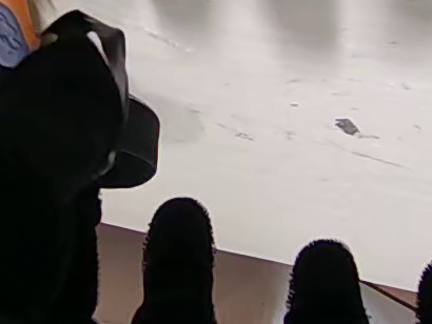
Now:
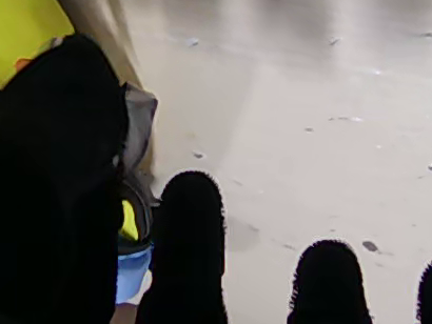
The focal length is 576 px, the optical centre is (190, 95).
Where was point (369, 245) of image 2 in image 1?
[346, 125]
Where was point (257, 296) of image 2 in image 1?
[220, 204]
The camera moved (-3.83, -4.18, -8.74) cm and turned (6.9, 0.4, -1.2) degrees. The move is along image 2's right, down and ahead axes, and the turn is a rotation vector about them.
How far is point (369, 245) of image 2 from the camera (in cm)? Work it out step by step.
Match in image 1: (346, 125)
Lens distortion: small
With the camera's turn undone = (346, 125) rotated by (-6.9, -0.4, 1.2) degrees = (342, 198)
Shift in y = 198 - 245 = -47 px
Pixels from centre = 198 - 95 = 103 px
Depth = (focal length * move down - pixels from centre * move ahead) / shift = (576 * (-4.18) - 103 * (-8.74)) / (-47) = (-2407.68 - (-900.22)) / (-47) = -1507.46 / (-47) = 32.1 cm
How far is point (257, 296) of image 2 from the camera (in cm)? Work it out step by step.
Match in image 1: (220, 204)
Lens distortion: small
With the camera's turn undone = (220, 204) rotated by (-6.9, -0.4, 1.2) degrees = (214, 278)
Shift in x = 214 - 257 = -43 px
Pixels from centre = 214 - 190 = 24 px
Depth = (focal length * move right - pixels from centre * move ahead) / shift = (576 * (-3.83) - 24 * (-8.74)) / (-43) = (-2206.08 - (-209.76)) / (-43) = -1996.32 / (-43) = 46.4 cm
